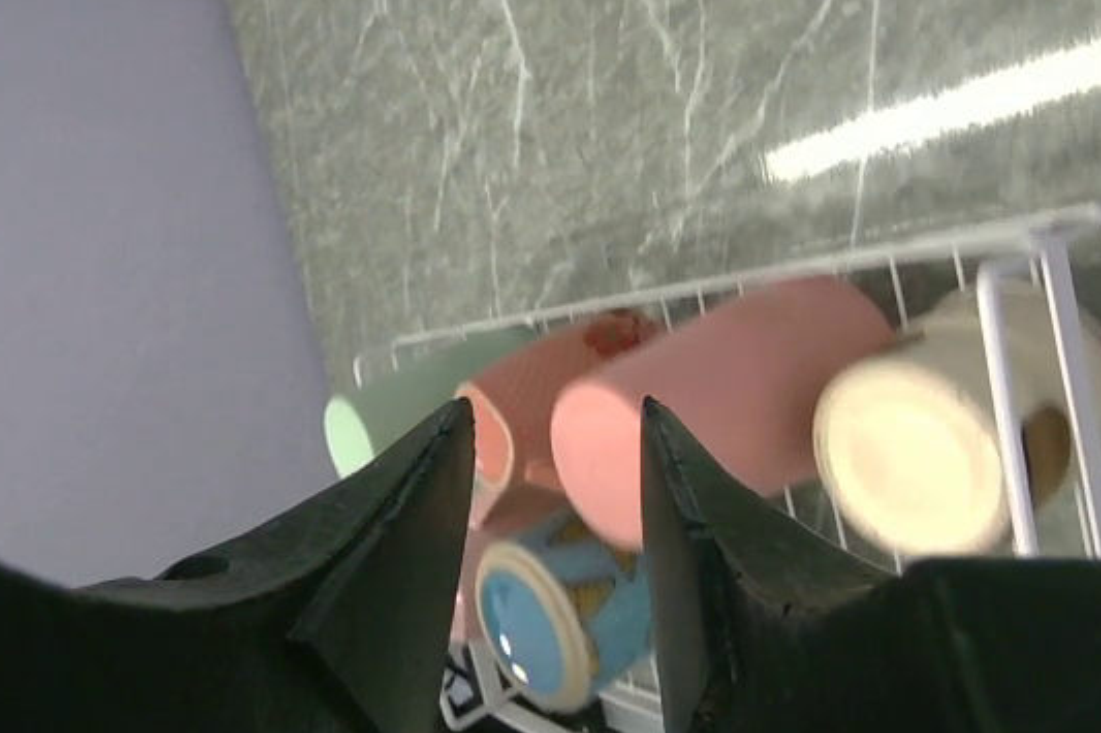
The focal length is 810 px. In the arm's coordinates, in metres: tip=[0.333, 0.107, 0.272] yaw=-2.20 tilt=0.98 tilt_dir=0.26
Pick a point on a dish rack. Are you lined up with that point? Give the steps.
Dish rack: pixel (903, 273)
Going straight down, the gripper lands at: (1088, 229)
Offset right in the image: about -0.071 m
Offset up in the image: about -0.032 m
Image right, in the arm's axes = (cos(yaw), sin(yaw)) = (cos(-2.20), sin(-2.20)) = (-0.589, -0.808)
Image up, in the arm's axes = (-sin(yaw), cos(yaw)) = (0.808, -0.589)
Move = offset right * image right + offset up * image up = -0.071 * (-0.589, -0.808) + (-0.032) * (0.808, -0.589) = (0.016, 0.076) m
New position = tip + move = (0.333, 0.107) + (0.016, 0.076) = (0.349, 0.183) m
Length of the move = sqrt(0.016^2 + 0.076^2) = 0.078 m
Lined up (within 0.02 m)? 0.078 >= 0.02, so no
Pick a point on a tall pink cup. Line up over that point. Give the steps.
Tall pink cup: pixel (742, 374)
Going straight down, the gripper lands at: (1088, 229)
Offset right in the image: about -0.056 m
Offset up in the image: about -0.042 m
Image right, in the arm's axes = (cos(yaw), sin(yaw)) = (cos(-2.20), sin(-2.20)) = (-0.589, -0.808)
Image up, in the arm's axes = (-sin(yaw), cos(yaw)) = (0.808, -0.589)
Move = offset right * image right + offset up * image up = -0.056 * (-0.589, -0.808) + (-0.042) * (0.808, -0.589) = (-0.001, 0.070) m
New position = tip + move = (0.333, 0.107) + (-0.001, 0.070) = (0.332, 0.177) m
Length of the move = sqrt((-0.001)^2 + 0.070^2) = 0.070 m
Lined up before the move (within 0.02 m)? 0.070 >= 0.02, so no
